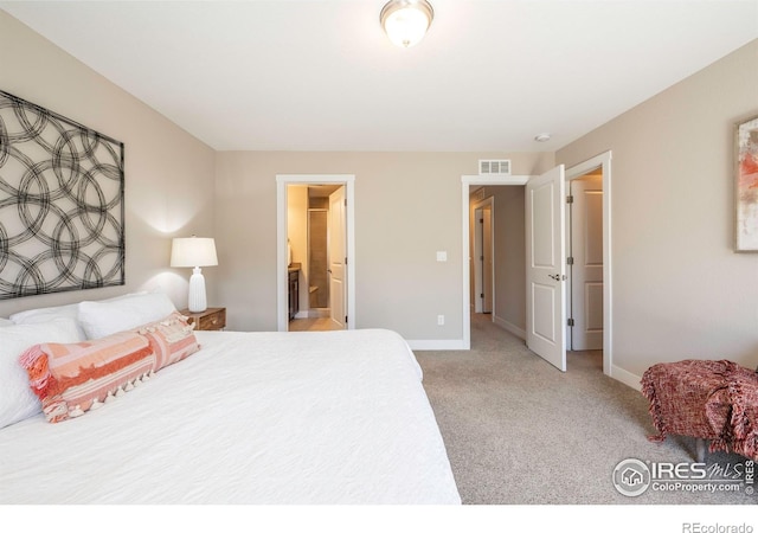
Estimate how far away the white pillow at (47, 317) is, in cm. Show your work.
Opposite edges: (9, 318), (78, 309)
True size ≈ 32.5 cm
Apparent size = √((78 - 9)² + (318 - 309)²) = 70 px
Focal length ≈ 300 px
Depth = focal length × true size / apparent size = 300 × 32.5 / 70 = 139.3 cm
